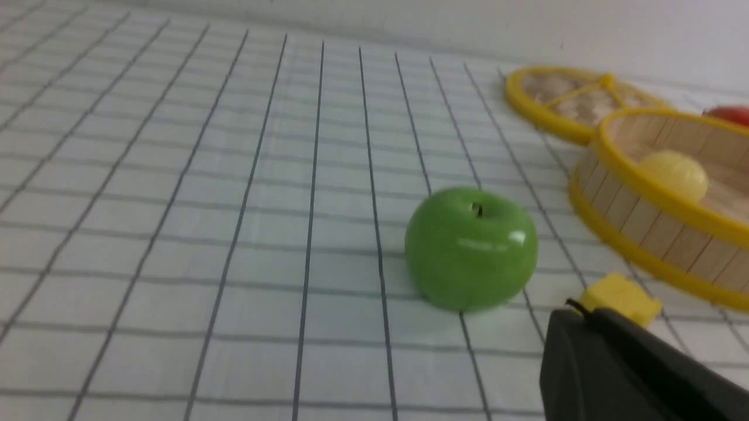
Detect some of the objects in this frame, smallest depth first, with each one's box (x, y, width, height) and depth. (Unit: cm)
green apple: [405, 188, 133, 122]; 29.0 cm
yellow block: [579, 272, 83, 56]; 31.6 cm
round wooden basket: [569, 109, 180, 202]; 36.5 cm
pale yellow ball: [639, 150, 70, 52]; 40.7 cm
round wooden basket: [505, 67, 161, 77]; 59.4 cm

